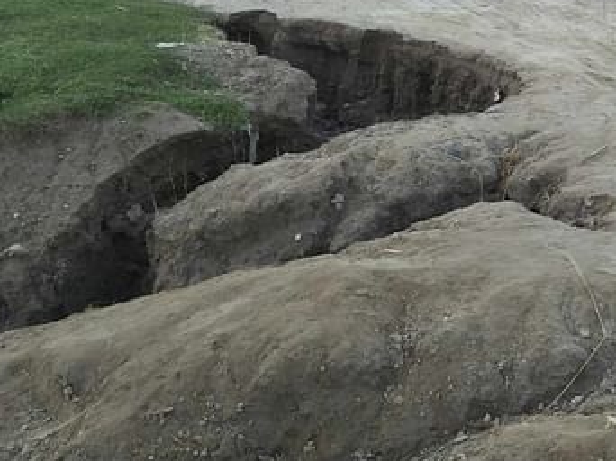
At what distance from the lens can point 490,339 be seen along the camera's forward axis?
419 centimetres

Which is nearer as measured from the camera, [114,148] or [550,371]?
[550,371]

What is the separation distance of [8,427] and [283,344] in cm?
132

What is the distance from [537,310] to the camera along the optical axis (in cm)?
425

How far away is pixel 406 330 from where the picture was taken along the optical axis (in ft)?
14.3

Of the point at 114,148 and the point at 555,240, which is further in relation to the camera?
the point at 114,148

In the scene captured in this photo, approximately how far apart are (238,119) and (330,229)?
1587mm

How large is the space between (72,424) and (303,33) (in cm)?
487

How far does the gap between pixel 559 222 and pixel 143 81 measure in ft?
11.6

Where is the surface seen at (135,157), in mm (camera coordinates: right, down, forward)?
(-1103, -476, 6816)

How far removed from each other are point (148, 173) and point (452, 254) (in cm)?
274

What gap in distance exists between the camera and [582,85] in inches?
268

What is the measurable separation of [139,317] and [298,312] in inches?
36.8

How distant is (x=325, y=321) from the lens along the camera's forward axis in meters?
4.40

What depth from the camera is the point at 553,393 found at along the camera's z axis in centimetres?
397

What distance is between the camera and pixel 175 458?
4206 millimetres

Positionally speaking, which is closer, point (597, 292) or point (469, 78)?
point (597, 292)

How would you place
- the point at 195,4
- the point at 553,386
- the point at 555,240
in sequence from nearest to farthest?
the point at 553,386, the point at 555,240, the point at 195,4

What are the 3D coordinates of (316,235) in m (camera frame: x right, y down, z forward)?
(0.05, 0.02, 5.83)

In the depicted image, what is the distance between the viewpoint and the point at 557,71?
707 cm

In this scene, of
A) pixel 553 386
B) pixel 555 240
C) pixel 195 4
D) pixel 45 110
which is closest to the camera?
pixel 553 386

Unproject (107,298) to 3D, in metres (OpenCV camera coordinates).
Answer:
(-1.24, 0.42, 6.64)

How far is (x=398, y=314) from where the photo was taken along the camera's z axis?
4415 millimetres
